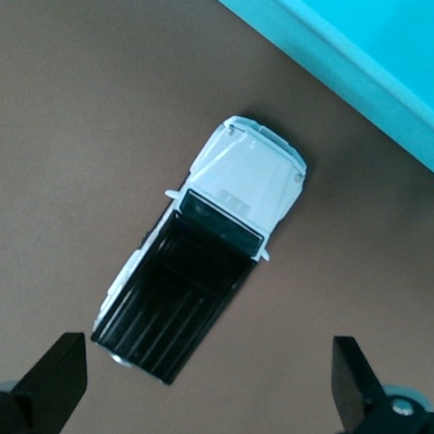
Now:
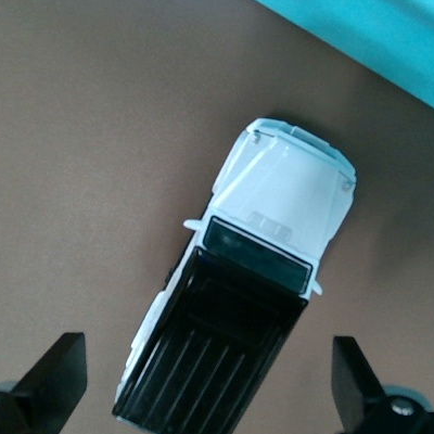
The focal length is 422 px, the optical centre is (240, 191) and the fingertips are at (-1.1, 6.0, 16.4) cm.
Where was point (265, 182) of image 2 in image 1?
[233, 167]
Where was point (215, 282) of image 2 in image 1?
[186, 239]
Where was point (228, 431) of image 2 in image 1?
[183, 360]
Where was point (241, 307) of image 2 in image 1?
[204, 262]
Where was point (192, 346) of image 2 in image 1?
[161, 289]
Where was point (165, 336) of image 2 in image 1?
[140, 280]
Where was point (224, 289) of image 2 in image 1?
[192, 246]
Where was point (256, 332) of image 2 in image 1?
[214, 282]
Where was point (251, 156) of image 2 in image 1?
[224, 145]
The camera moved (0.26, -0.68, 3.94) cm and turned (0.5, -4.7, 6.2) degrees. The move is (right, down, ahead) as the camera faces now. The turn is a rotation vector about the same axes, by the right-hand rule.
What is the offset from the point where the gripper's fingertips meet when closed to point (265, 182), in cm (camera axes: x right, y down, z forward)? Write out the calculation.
Same point in image 1: (233, 167)
Lens distortion: small, but there's too little parallax to triangulate reliably
Depth by eye ≈ 15.4 cm
Right of the camera = (x − centre x) × depth / focal length = (265 − 240) × 15.4 / 422 = 0.9 cm
Down from the camera = (y − centre y) × depth / focal length = (182 − 191) × 15.4 / 422 = -0.3 cm
From the fingertips = (right, down, depth) − fingertips = (0.9, -0.3, 15.4) − (-1.1, 6.0, 16.4) = (2.0, -6.3, -1.0) cm
Would closing now pinch that exact spot? no
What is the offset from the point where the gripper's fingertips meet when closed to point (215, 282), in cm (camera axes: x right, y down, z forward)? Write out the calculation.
Same point in image 1: (186, 239)
Lens distortion: small
With the camera's turn undone = (186, 239) rotated by (-0.5, 4.7, -6.2) degrees = (226, 246)
Shift in y = 246 − 282 = -36 px
Pixels from centre = 246 − 191 = 55 px
Depth = (focal length × move down − pixels from centre × move ahead) / shift = (422 × (-0.68) − 55 × 3.94) / (-36) = (-286.96 − 216.7) / (-36) = -503.66 / (-36) = 14.0 cm
Right of the camera = (x − centre x) × depth / focal length = (215 − 240) × 14.0 / 422 = -0.8 cm
Down from the camera = (y − centre y) × depth / focal length = (282 − 191) × 14.0 / 422 = 3.0 cm
From the fingertips = (right, down, depth) − fingertips = (-0.8, 3.0, 14.0) − (-1.1, 6.0, 16.4) = (0.3, -3.0, -2.4) cm
Would closing now pinch that exact spot? no
